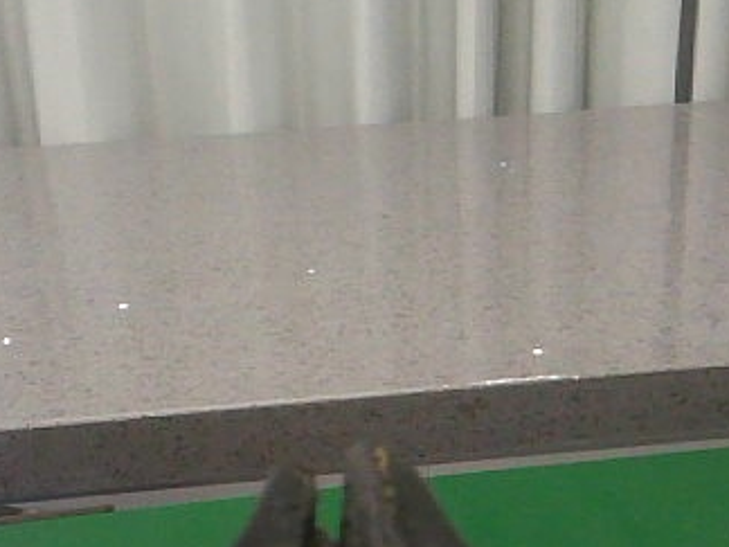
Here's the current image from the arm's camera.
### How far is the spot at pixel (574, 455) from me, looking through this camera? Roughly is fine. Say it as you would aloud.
Five hundred seventy-five millimetres.

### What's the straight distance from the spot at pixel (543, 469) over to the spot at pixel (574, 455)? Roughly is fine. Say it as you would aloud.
Sixty millimetres.

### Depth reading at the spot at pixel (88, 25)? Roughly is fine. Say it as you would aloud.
One thousand ninety-four millimetres.

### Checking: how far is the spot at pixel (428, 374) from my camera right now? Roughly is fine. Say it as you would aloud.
Five hundred seventy-two millimetres.

